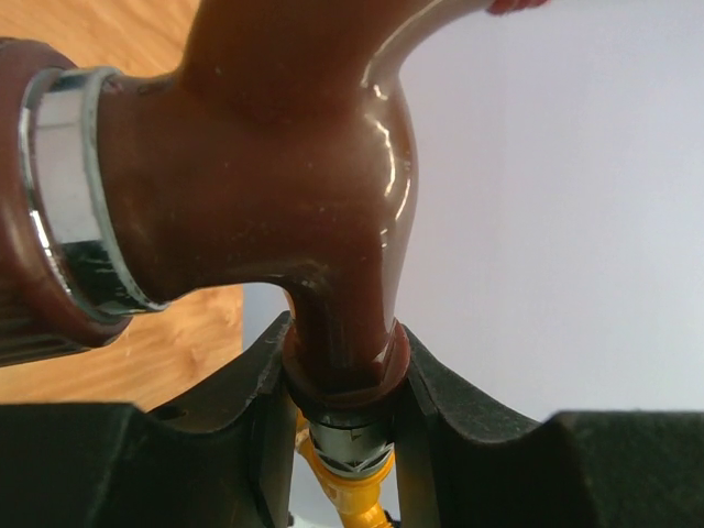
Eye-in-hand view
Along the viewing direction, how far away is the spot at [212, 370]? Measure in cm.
I'd estimate 66.9cm.

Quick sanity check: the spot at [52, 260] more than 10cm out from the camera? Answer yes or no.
No

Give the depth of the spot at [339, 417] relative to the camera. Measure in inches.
4.2in or so.

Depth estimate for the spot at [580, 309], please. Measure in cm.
Looks like 74.1cm.

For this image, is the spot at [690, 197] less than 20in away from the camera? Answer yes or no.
No

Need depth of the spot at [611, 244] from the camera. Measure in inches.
28.9in, roughly.

